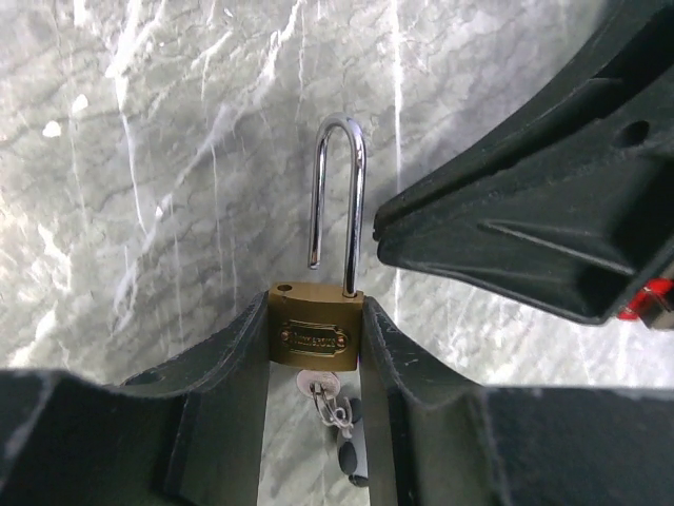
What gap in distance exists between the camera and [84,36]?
0.117m

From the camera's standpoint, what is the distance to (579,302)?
13.9 cm

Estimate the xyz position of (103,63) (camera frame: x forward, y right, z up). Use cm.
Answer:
(12.0, -6.8, 5.6)

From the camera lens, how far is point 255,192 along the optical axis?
148 mm

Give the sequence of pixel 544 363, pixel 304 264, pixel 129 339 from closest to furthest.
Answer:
pixel 129 339 → pixel 304 264 → pixel 544 363

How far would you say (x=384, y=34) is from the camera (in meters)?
0.169

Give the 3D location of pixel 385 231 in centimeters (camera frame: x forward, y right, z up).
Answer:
(14.4, 1.8, 0.8)

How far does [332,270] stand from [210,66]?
8.6 centimetres

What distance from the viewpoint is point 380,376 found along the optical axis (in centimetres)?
8.3

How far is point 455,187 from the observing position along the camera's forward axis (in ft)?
0.465

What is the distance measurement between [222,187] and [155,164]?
22 millimetres

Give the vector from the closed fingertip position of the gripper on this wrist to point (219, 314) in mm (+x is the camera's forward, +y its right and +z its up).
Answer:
(-4, -35, -3)

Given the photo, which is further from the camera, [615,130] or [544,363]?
[544,363]

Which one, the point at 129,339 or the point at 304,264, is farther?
the point at 304,264

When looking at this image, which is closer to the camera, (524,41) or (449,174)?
(449,174)

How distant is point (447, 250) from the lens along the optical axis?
0.454 feet

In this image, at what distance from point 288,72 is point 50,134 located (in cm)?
7.9

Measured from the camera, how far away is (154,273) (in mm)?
133

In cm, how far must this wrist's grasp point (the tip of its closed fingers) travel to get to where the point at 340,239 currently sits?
3.2

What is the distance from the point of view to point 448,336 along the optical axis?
0.207 m

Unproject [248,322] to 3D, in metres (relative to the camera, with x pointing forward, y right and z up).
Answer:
(0.112, -0.024, -0.018)

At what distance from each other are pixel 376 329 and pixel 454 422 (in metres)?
0.064

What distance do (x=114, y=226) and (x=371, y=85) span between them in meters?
0.111

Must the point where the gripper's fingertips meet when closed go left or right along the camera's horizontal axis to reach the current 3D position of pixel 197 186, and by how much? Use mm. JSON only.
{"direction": "left", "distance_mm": 40}

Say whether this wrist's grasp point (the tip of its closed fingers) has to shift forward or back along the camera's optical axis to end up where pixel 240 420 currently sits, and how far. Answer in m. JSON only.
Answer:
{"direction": "back", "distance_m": 0.058}

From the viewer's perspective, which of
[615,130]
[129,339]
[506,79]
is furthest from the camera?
[506,79]

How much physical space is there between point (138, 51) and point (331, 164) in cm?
7.5
